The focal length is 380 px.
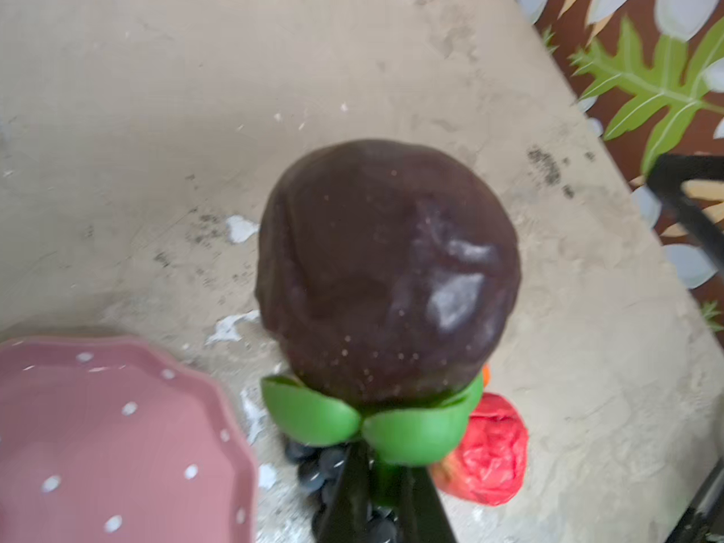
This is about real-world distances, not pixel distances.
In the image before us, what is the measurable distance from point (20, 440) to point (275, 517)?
0.459ft

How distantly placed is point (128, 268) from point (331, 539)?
24.7cm

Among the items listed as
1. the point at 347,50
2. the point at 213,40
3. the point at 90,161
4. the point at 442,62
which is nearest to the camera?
the point at 90,161

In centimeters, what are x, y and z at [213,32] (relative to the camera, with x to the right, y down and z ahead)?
(-13.5, -20.7, 34.9)

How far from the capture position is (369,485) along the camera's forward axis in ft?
0.29

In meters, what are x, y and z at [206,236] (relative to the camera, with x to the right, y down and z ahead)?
(-0.113, -0.025, 0.286)

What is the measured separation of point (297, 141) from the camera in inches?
13.59

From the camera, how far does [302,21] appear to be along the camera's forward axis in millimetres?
398

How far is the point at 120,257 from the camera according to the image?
261mm

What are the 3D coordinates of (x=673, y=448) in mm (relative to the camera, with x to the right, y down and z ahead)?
(331, 175, 397)

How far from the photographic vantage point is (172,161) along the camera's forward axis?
0.29 metres

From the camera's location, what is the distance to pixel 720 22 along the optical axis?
1.503 ft

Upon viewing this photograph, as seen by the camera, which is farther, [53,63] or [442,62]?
[442,62]

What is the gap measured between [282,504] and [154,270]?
164 millimetres

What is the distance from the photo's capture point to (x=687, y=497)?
0.38m

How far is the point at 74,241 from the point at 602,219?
0.55 meters

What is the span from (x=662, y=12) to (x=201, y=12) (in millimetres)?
610

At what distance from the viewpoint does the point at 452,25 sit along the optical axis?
1.657ft

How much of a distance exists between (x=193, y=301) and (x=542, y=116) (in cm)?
49.6

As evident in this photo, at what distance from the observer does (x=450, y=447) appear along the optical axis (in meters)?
0.07

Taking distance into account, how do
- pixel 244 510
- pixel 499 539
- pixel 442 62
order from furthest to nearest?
1. pixel 442 62
2. pixel 499 539
3. pixel 244 510

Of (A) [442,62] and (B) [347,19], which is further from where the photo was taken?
(A) [442,62]
